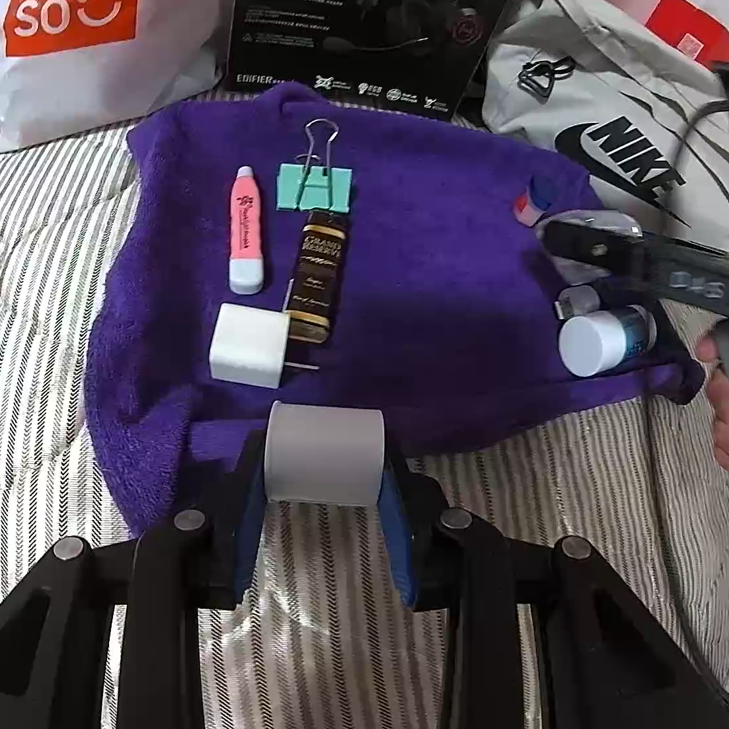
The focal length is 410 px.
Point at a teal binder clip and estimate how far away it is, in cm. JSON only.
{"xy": [315, 186], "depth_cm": 22.1}
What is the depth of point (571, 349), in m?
0.206
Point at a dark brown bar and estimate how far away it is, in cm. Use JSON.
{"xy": [318, 277], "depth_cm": 19.5}
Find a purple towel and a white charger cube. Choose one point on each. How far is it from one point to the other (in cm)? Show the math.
Purple towel: pixel (433, 277), depth ≈ 22.4 cm
White charger cube: pixel (249, 345), depth ≈ 15.4 cm
Offset in the image plane ≈ 9.9 cm
Depth offset = 22.4 − 15.4 = 7.0 cm
Straight-line distance = √(offset in the image plane² + depth offset²) = √(9.9² + 7.0²) = 12.1 cm
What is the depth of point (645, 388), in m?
0.186
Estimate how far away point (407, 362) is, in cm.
19.4
